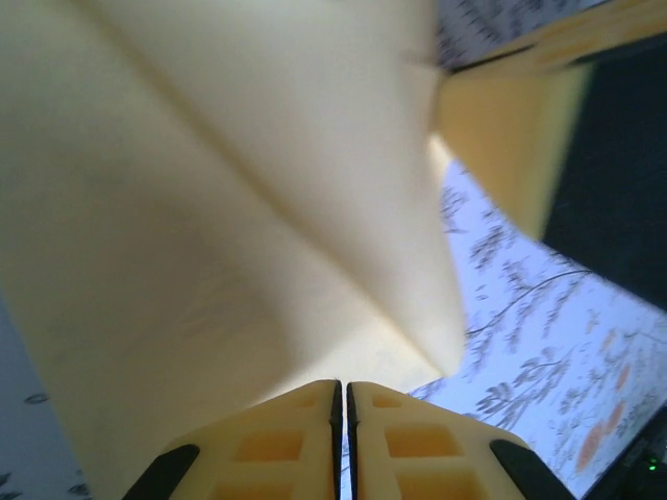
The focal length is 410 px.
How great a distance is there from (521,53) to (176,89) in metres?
0.07

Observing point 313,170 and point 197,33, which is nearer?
point 197,33

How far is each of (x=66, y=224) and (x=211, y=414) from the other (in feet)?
0.17

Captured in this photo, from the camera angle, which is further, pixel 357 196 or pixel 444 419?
pixel 357 196

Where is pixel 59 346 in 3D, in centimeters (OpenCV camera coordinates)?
(-4.7, 1.6, 6.9)

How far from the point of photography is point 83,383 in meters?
0.07

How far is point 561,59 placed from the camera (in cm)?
7.0

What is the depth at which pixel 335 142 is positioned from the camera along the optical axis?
0.302ft

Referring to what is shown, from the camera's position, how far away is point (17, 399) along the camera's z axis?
0.07m

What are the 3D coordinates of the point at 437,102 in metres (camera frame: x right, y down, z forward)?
(0.025, -0.037, 0.100)

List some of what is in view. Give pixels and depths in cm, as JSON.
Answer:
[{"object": "sheet", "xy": [208, 208], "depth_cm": 7.9}]

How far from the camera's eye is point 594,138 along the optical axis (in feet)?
0.22

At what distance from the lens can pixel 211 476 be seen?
0.06m

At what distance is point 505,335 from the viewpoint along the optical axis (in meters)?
0.17

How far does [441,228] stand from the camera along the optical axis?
0.12m

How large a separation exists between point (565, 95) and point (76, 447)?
0.11m

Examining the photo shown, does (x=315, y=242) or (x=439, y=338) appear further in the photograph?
(x=439, y=338)

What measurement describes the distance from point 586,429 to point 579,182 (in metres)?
0.27
